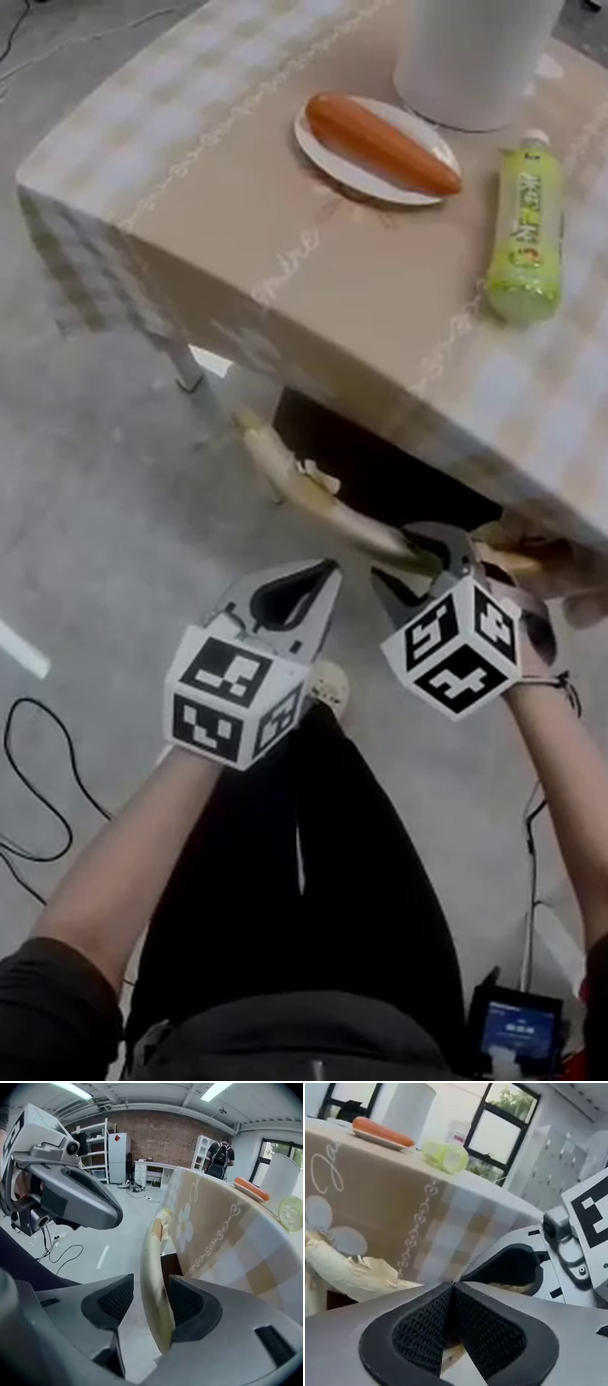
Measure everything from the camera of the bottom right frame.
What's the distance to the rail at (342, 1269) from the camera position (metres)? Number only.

0.150

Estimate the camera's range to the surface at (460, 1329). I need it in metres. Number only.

0.104

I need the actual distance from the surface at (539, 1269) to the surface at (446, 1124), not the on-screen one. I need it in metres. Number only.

2.763

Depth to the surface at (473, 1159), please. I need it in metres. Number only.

2.562

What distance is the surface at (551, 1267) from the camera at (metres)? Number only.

0.136

